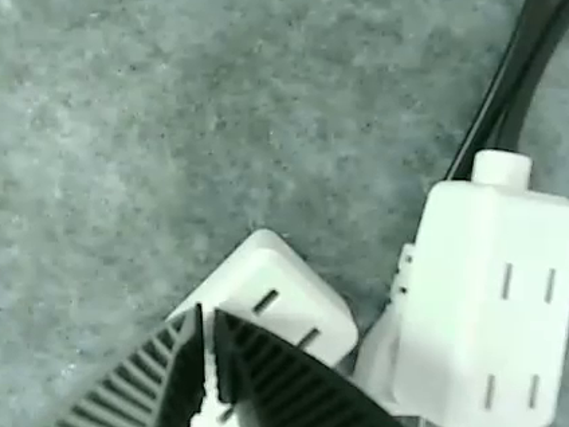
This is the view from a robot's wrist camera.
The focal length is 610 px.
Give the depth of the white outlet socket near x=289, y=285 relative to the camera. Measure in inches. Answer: Somewhere near 5.1 in.
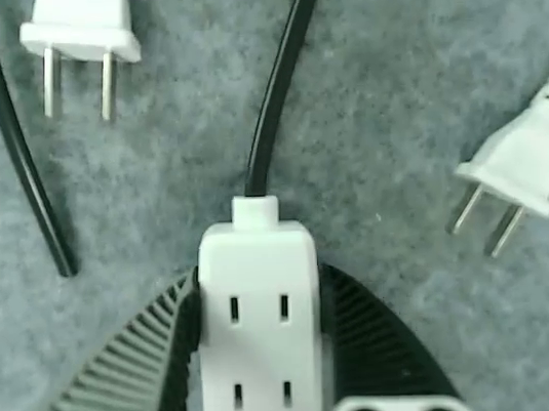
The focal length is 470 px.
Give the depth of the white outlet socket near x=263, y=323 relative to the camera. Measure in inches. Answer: Somewhere near 4.2 in.
